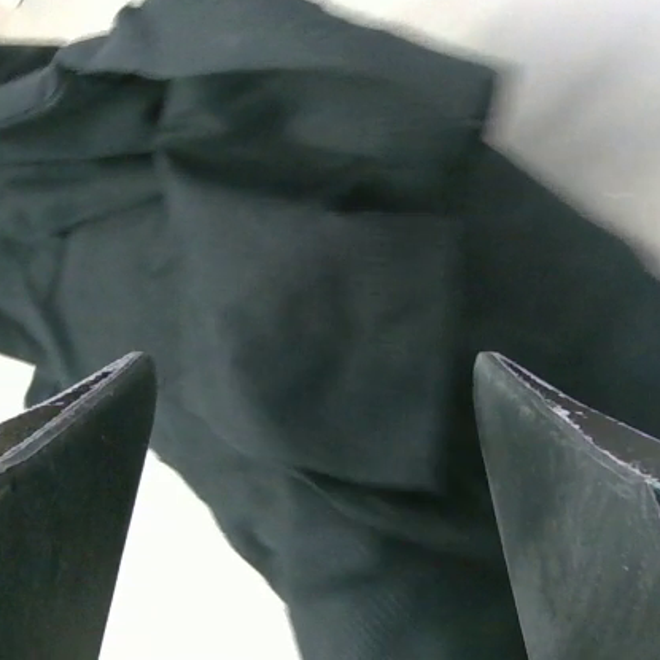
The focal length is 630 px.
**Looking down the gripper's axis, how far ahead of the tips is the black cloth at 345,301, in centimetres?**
1.9

